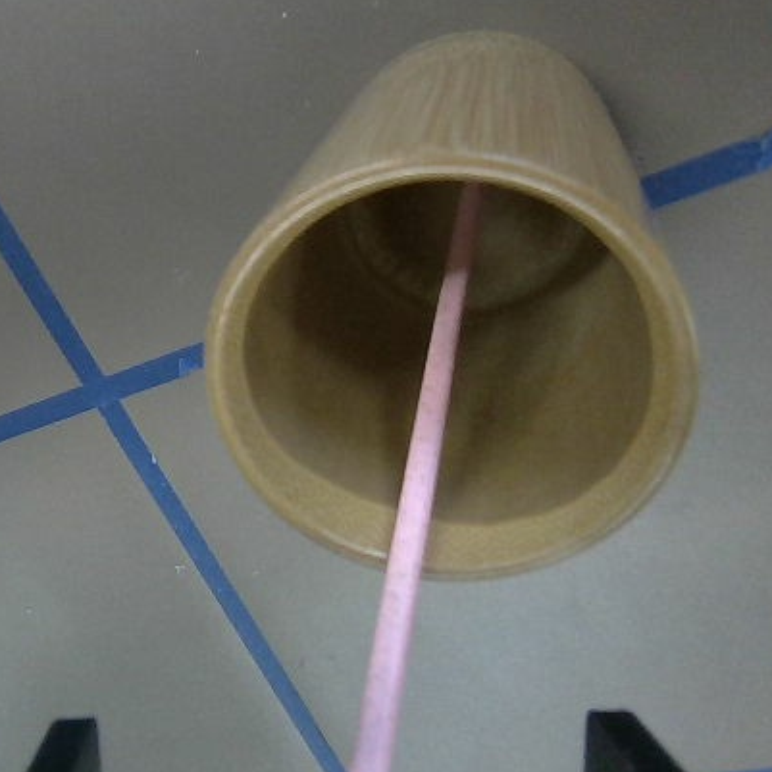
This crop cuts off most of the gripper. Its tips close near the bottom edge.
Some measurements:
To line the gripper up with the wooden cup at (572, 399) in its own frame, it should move 53 mm right and 60 mm up.
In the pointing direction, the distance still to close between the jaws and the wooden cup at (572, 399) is 37 mm.
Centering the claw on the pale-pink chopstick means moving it 9 mm right and 22 mm up.
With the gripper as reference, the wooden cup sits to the right.
